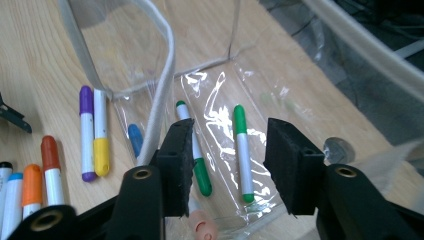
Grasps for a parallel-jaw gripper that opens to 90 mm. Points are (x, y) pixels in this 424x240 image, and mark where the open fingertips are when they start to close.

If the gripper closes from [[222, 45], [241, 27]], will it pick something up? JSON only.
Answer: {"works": true}

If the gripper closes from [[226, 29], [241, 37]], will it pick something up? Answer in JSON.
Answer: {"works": true}

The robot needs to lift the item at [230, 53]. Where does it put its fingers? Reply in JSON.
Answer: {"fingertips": [[223, 31], [243, 39]]}

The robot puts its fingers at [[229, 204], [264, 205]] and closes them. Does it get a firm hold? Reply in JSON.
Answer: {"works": false, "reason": "off_balance"}

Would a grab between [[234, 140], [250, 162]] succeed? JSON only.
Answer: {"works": false, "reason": "too_narrow"}

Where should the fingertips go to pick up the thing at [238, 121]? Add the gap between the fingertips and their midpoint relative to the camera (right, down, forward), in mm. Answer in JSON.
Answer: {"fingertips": [[229, 151], [255, 151]], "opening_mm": 37, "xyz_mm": [43, 42, 298]}

